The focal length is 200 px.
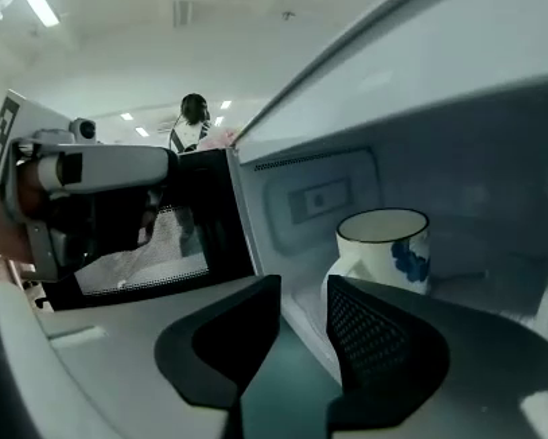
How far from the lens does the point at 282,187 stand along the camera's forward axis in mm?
292

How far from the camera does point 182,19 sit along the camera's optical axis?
2.05m

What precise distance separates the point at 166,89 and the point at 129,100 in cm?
56.7

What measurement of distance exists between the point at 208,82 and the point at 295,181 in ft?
10.78

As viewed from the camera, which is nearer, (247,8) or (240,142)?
(240,142)

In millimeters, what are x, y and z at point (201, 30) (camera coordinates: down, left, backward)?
(-2831, 1253, -2279)

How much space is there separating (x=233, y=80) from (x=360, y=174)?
130.35 inches

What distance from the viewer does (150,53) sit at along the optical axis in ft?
7.26

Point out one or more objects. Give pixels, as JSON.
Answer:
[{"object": "open door", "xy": [159, 233]}, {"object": "white cup", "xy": [384, 247]}]

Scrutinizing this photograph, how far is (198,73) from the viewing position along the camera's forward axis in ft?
8.40

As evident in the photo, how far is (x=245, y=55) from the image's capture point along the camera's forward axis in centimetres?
264.4

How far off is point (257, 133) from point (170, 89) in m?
3.34

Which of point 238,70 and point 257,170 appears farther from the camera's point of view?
point 238,70

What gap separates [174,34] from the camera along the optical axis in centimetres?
219.4

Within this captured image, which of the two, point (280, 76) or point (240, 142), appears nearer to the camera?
point (240, 142)

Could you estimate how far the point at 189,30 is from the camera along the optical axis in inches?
87.67

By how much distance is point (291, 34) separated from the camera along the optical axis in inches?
104.85

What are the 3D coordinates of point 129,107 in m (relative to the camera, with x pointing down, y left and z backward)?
(-1.522, 2.174, -2.418)
